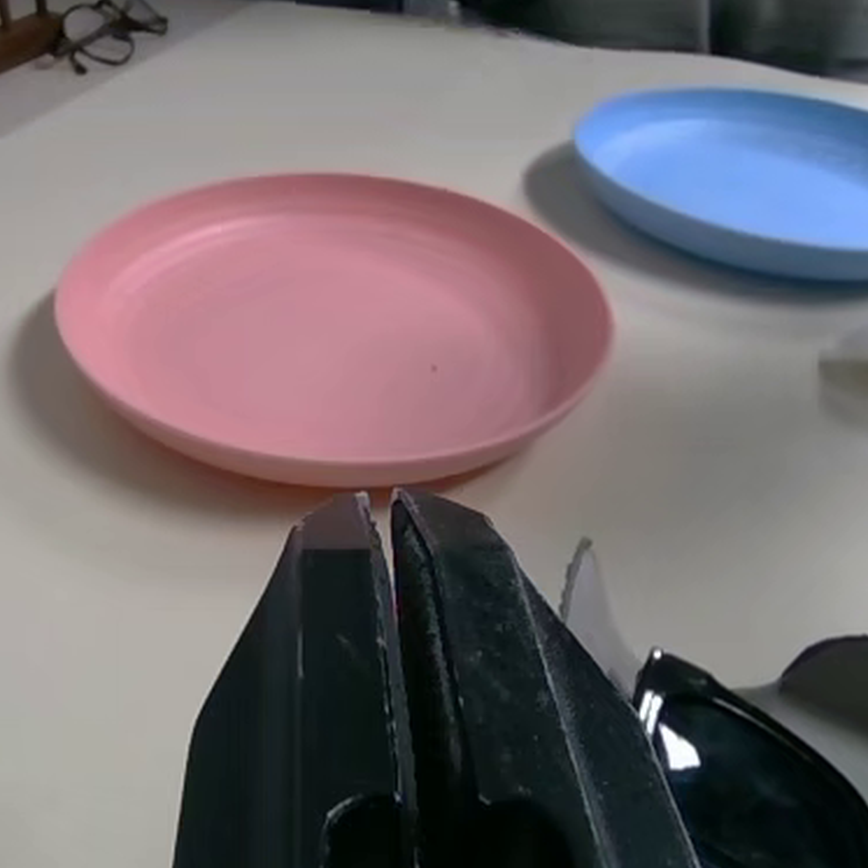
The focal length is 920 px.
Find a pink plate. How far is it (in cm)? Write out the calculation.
Pixel: (338, 331)
Edge pixels: (61, 331), (610, 331)
Span in the image = 610 - 61 = 549 px
Physical span: about 18.3 cm
Depth = focal length * physical span / span in the image = 920 * 18.3 / 549 = 30.7 cm
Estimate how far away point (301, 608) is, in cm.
7.2
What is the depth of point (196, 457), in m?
0.264
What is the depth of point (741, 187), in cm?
44.0
